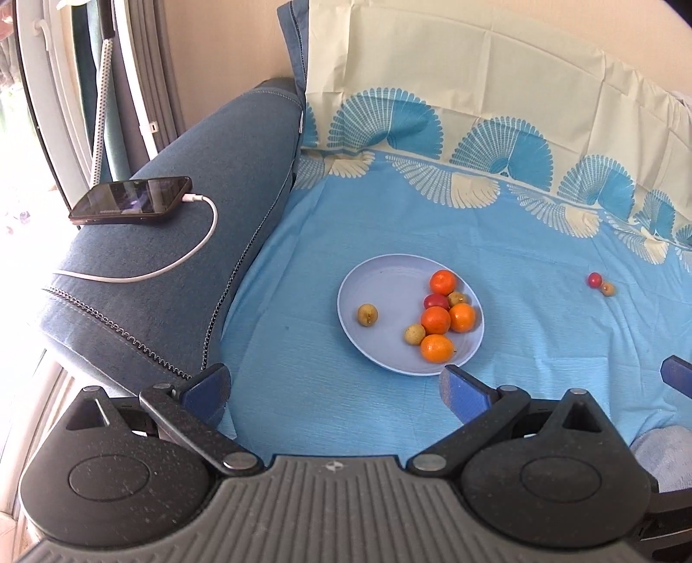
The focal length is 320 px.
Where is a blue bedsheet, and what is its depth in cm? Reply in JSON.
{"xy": [306, 392], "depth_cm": 35.1}
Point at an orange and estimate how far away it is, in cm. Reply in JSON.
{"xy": [436, 347], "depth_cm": 36.3}
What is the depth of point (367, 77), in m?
0.579
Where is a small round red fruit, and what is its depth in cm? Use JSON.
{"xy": [433, 299], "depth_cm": 41.7}
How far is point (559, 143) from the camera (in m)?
0.583
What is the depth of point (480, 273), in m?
0.487
